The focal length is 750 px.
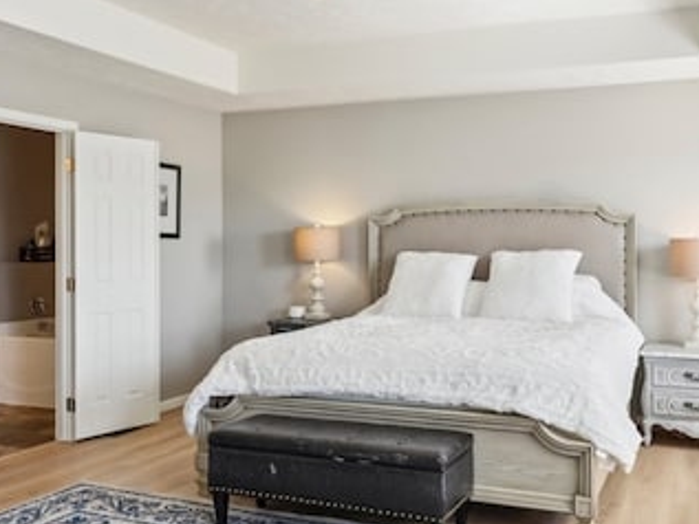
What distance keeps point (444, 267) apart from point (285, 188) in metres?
1.76

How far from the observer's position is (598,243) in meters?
5.03

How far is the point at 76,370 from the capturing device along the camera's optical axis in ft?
16.4

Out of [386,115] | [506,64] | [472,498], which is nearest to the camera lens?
[472,498]

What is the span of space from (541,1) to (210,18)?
2030 millimetres

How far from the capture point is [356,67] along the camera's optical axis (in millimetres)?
5206

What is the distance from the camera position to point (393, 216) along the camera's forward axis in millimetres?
5741

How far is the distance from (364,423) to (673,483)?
1.80 metres

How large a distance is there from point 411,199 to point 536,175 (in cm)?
99

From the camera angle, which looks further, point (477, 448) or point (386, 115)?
point (386, 115)

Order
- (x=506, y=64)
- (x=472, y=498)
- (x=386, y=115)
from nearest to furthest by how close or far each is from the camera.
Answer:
(x=472, y=498)
(x=506, y=64)
(x=386, y=115)

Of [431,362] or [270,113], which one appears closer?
[431,362]

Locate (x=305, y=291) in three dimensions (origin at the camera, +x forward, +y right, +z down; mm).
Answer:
(6191, -338, 243)

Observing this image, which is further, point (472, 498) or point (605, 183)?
point (605, 183)

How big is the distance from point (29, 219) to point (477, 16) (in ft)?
14.0

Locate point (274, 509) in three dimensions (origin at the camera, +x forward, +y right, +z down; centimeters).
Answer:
(359, -34, 117)

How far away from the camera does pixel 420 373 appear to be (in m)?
3.29

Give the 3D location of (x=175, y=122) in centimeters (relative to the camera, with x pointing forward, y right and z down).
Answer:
(604, -132, -108)

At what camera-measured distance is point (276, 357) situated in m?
3.66

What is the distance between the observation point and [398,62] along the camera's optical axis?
16.6 feet

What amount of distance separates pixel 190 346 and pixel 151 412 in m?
0.85

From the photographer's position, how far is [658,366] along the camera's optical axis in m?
4.52

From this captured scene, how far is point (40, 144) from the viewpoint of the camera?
6.70 meters
